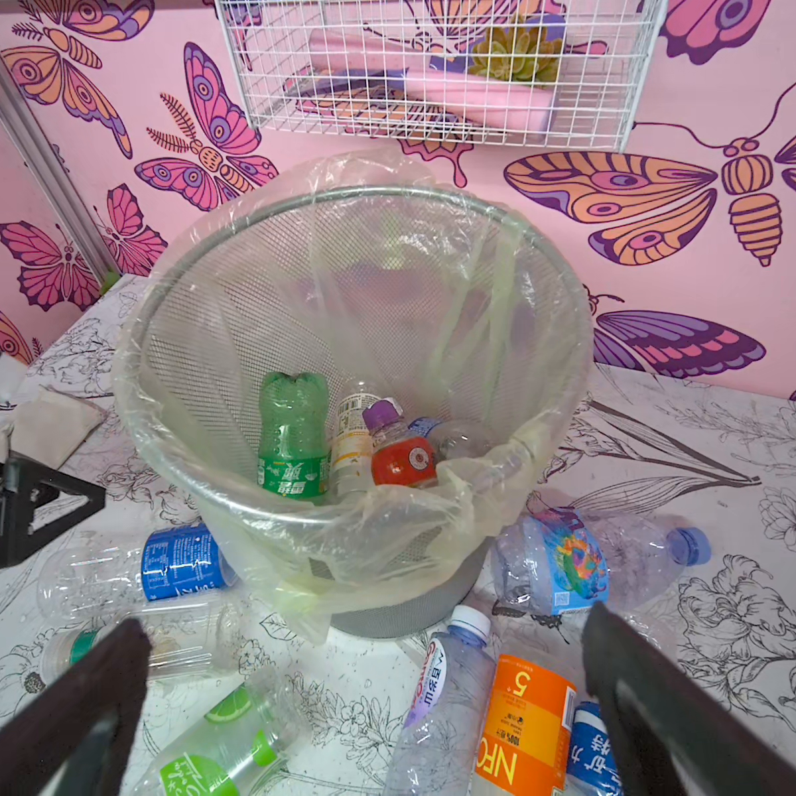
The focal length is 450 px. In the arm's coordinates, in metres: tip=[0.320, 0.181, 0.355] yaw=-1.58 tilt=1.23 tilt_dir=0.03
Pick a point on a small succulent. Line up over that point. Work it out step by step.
Small succulent: pixel (499, 62)
Going straight down, the gripper lands at: (420, 792)
Error right in the picture ≈ 0.088 m
Error up in the picture ≈ 0.326 m
Picture right, in the arm's axes = (cos(yaw), sin(yaw)) = (cos(-1.58), sin(-1.58)) = (-0.009, -1.000)
Picture up, in the arm's axes = (-sin(yaw), cos(yaw)) = (1.000, -0.009)
Move = error right * picture right + error up * picture up = 0.088 * (-0.009, -1.000) + 0.326 * (1.000, -0.009) = (0.325, -0.091) m
New position = tip + move = (0.320, 0.181) + (0.325, -0.091) = (0.645, 0.090) m
Distance to move = sqrt(0.325^2 + (-0.091)^2) = 0.337 m
Lined up before moving (within 0.02 m)? 0.337 >= 0.02, so no
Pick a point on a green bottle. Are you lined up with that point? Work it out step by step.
Green bottle: pixel (291, 396)
Going straight down, the gripper lands at: (420, 792)
Error right in the picture ≈ -0.086 m
Error up in the picture ≈ 0.227 m
Picture right, in the arm's axes = (cos(yaw), sin(yaw)) = (cos(-1.58), sin(-1.58)) = (-0.009, -1.000)
Picture up, in the arm's axes = (-sin(yaw), cos(yaw)) = (1.000, -0.009)
Move = error right * picture right + error up * picture up = -0.086 * (-0.009, -1.000) + 0.227 * (1.000, -0.009) = (0.228, 0.084) m
New position = tip + move = (0.320, 0.181) + (0.228, 0.084) = (0.548, 0.265) m
Distance to move = sqrt(0.228^2 + 0.084^2) = 0.243 m
Lined up (within 0.02 m)? 0.243 >= 0.02, so no
